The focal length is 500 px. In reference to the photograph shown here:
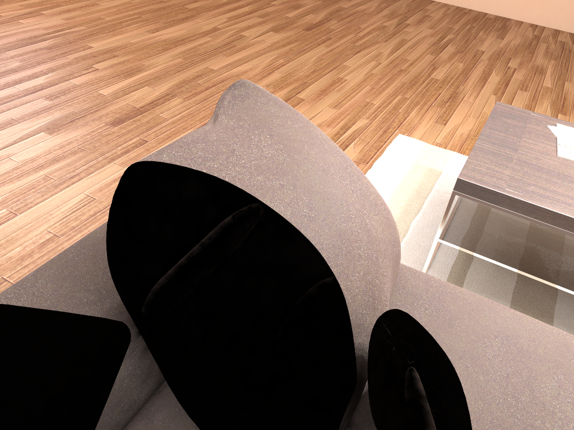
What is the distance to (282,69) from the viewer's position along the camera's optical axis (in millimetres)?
3950

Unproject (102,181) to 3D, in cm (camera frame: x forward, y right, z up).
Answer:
(248, -92, 17)

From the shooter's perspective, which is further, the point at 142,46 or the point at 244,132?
the point at 142,46

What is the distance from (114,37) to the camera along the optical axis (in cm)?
410

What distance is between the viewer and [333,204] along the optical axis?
38.1 inches

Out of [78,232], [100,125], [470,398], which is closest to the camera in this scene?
[470,398]

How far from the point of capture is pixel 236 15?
495cm

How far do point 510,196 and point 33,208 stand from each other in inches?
78.6

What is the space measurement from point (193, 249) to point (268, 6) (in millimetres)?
4904

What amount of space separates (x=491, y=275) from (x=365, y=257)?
1.48 metres

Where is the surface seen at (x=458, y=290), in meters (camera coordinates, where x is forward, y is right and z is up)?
(1.33, 0.46, -0.20)

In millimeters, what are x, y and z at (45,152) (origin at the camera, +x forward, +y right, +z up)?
(2630, -1277, 334)

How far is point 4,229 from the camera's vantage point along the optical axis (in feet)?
6.96

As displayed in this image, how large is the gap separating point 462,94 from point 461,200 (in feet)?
6.74

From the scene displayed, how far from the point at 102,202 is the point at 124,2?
3345 mm

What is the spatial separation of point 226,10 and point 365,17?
1522 mm

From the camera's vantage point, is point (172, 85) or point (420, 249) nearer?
point (420, 249)

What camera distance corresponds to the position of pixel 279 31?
15.5 ft

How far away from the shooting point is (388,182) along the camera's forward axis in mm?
2757

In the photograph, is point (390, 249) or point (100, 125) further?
point (100, 125)

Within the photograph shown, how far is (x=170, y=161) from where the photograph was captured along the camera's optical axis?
0.87 meters

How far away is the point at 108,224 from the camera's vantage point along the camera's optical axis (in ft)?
2.85

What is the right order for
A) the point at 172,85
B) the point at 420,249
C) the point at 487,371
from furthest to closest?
the point at 172,85, the point at 420,249, the point at 487,371
